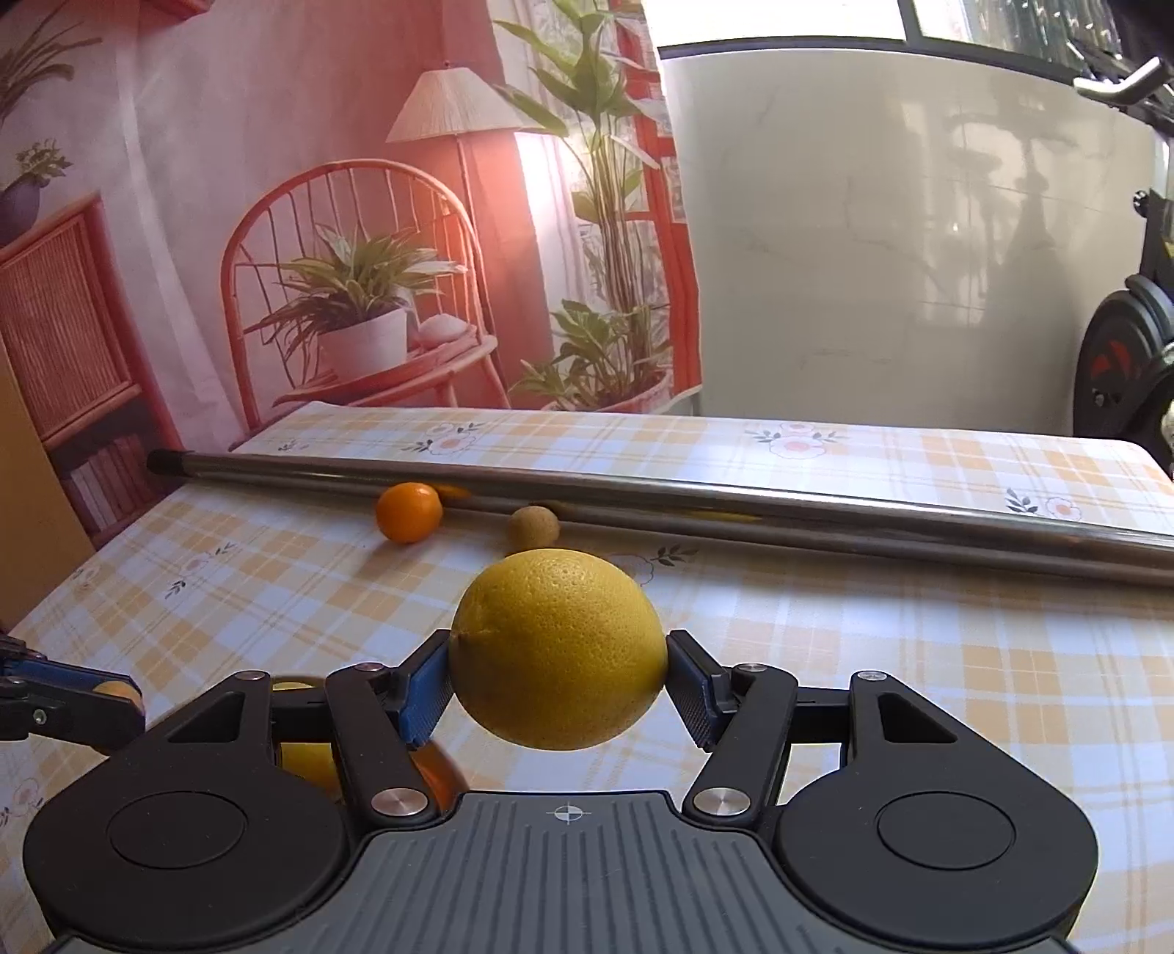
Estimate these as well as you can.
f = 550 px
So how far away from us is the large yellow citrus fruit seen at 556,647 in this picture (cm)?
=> ~10.8 cm
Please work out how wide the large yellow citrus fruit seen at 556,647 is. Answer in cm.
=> ~4.7 cm
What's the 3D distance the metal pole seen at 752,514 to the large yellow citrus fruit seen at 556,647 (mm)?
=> ~170 mm
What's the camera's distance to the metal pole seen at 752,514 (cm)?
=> ~24.8 cm
